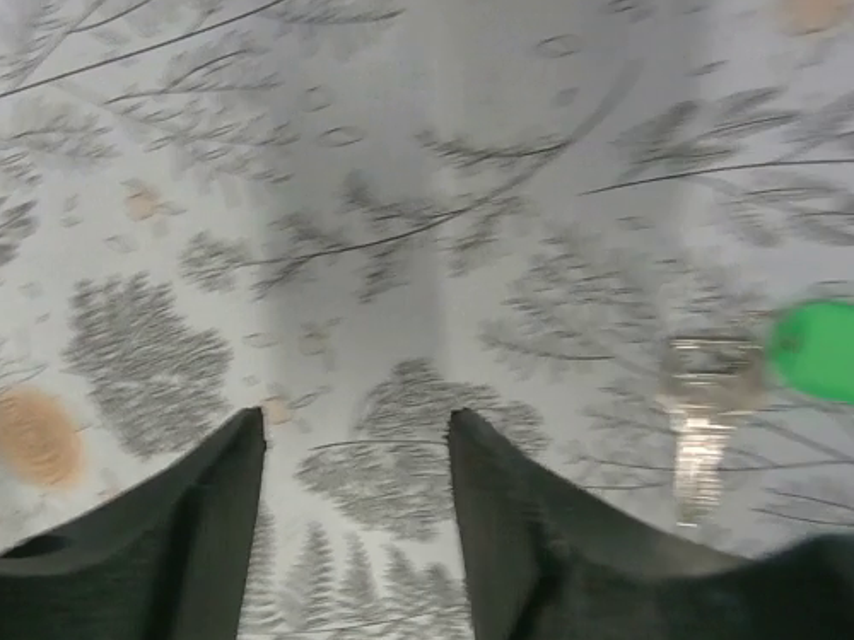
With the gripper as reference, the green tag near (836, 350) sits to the right.
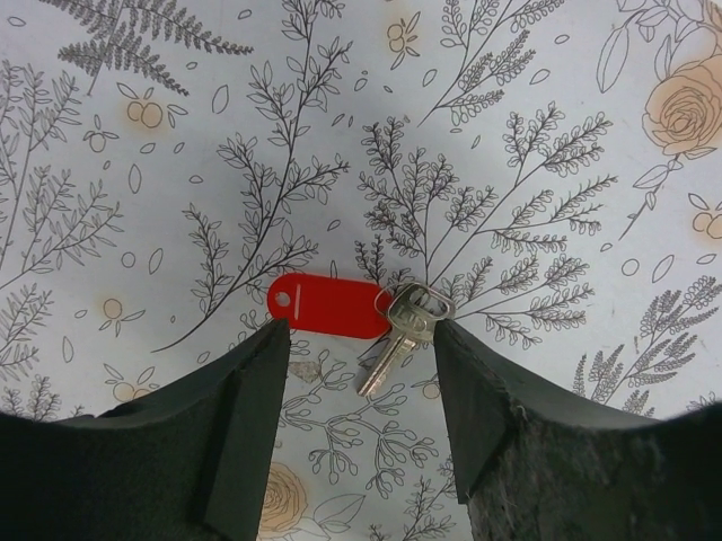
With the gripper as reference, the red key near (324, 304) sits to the left.
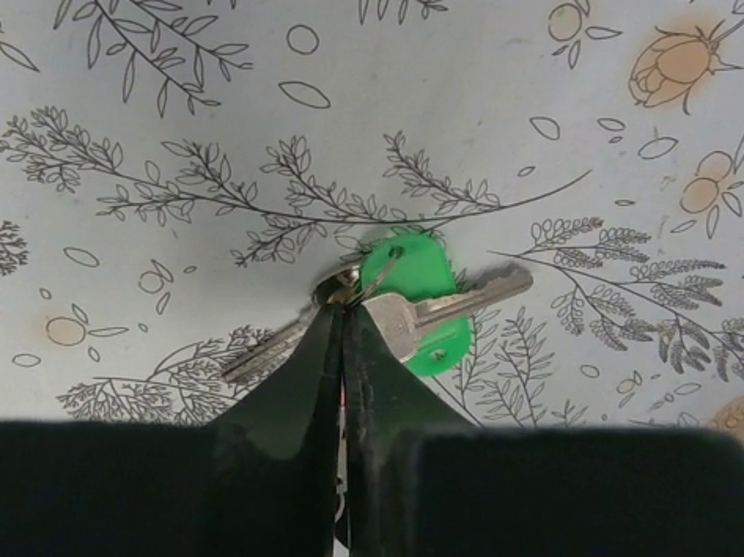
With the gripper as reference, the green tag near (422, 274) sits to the right.
